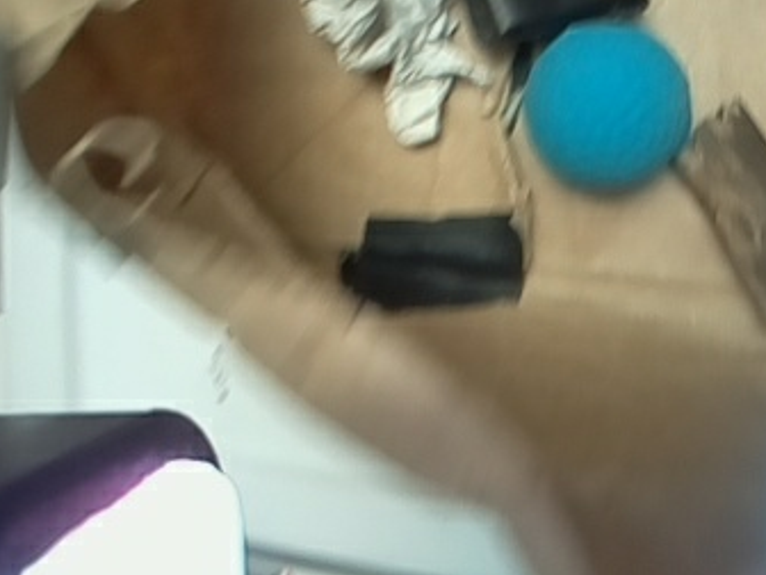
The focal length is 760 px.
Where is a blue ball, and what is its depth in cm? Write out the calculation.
Position in the image: (605, 106)
Endpoints: (607, 23), (607, 190)
Apparent span = 190 - 23 = 167 px
Real span ≈ 3.8 cm
Depth = focal length * real span / apparent span = 760 * 3.8 / 167 = 17.3 cm
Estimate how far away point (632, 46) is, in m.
0.171
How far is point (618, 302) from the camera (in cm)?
20.3
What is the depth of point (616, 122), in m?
0.168
